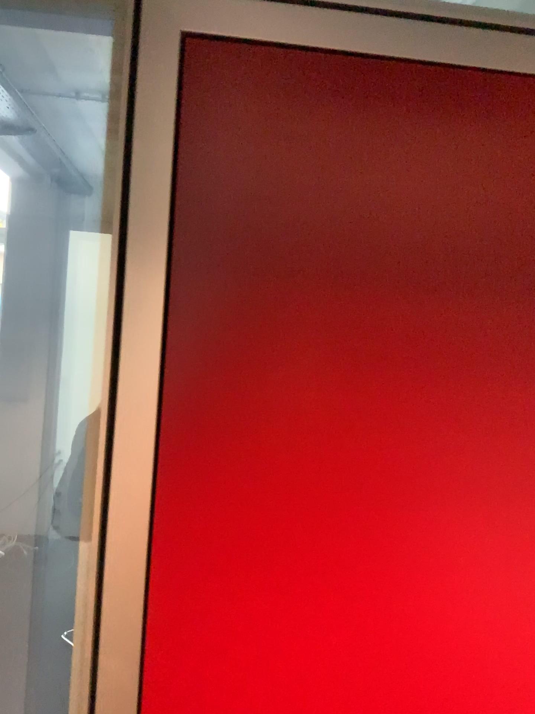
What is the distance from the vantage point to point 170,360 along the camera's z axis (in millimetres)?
723

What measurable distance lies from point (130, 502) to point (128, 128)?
1.49 ft

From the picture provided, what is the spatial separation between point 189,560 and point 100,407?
0.22 meters

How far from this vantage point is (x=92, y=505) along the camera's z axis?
2.37 ft

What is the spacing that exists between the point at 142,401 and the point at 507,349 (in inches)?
18.4

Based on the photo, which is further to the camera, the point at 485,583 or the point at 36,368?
the point at 36,368

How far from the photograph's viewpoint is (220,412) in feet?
2.39

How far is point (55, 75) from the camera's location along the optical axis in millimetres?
2973

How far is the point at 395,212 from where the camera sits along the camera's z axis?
0.75 metres

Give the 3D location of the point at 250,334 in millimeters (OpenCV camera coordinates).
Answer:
(-19, -18, 732)

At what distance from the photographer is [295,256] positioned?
74 cm

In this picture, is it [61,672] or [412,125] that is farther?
[61,672]

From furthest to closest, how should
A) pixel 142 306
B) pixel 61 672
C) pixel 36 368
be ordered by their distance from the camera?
pixel 61 672, pixel 36 368, pixel 142 306

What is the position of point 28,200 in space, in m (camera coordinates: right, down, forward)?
(-0.91, -0.56, 2.25)

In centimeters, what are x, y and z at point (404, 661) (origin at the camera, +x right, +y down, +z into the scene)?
(18, 40, 76)

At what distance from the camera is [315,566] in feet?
2.43

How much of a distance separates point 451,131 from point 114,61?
0.43 metres

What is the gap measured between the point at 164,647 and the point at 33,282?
6.02 ft

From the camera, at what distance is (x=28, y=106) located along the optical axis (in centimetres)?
336

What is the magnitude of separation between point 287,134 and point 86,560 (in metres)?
0.58

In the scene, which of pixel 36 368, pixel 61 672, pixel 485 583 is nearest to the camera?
pixel 485 583

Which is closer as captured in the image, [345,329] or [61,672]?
[345,329]

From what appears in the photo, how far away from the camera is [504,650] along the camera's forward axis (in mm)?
770
